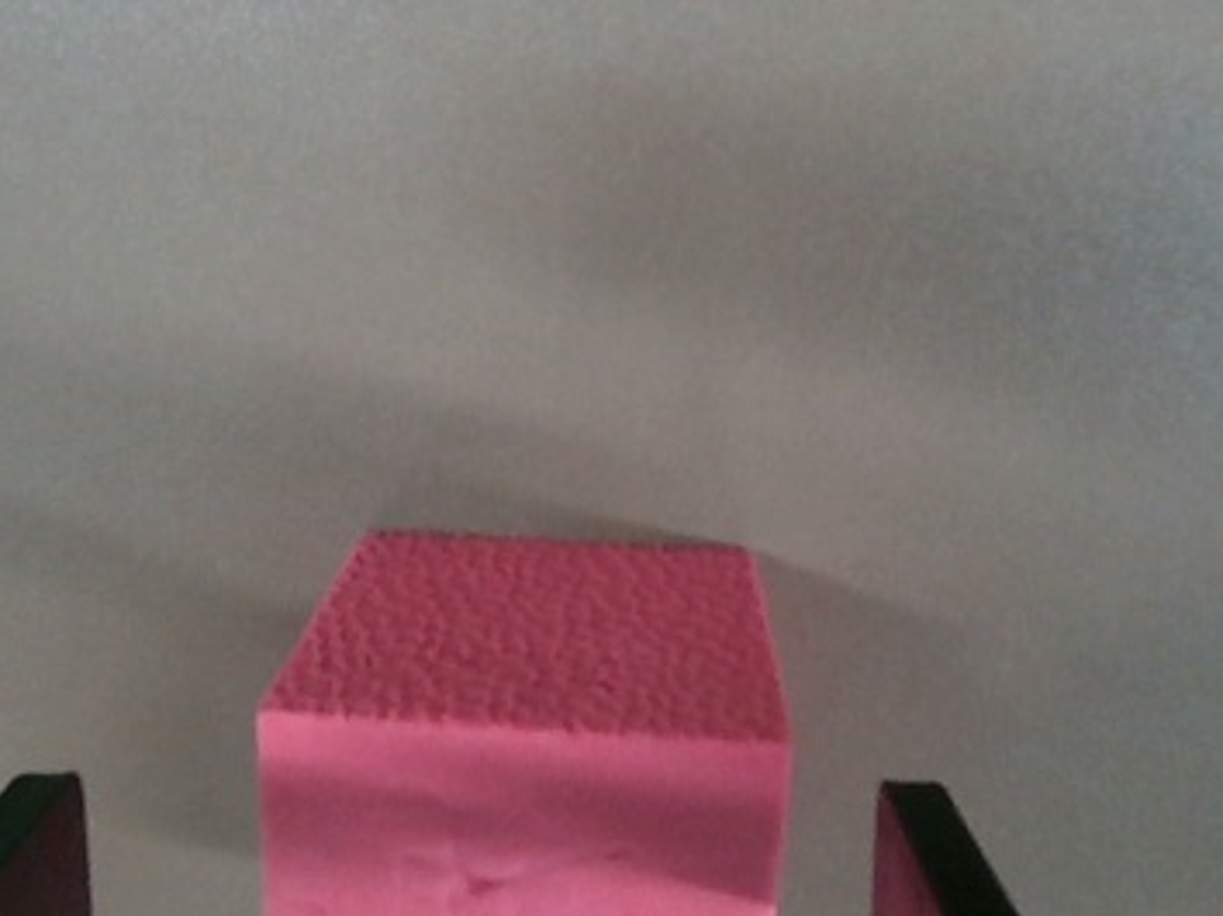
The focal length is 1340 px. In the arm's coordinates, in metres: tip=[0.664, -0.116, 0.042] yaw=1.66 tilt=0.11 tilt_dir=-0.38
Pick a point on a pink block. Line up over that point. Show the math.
Pink block: at (526, 741)
Going straight down, the gripper lands at: (479, 856)
Error right in the picture ≈ 0.007 m
Error up in the picture ≈ 0.021 m
Picture right, in the arm's axes = (cos(yaw), sin(yaw)) = (cos(1.66), sin(1.66)) = (-0.089, 0.996)
Picture up, in the arm's axes = (-sin(yaw), cos(yaw)) = (-0.996, -0.089)
Move = error right × picture right + error up × picture up = 0.007 × (-0.089, 0.996) + 0.021 × (-0.996, -0.089) = (-0.022, 0.005) m
New position = tip + move = (0.664, -0.116) + (-0.022, 0.005) = (0.642, -0.111) m
Distance to move = √((-0.022)² + 0.005²) = 0.023 m
Already lined up (within 0.02 m)? 0.023 ≥ 0.02, so no
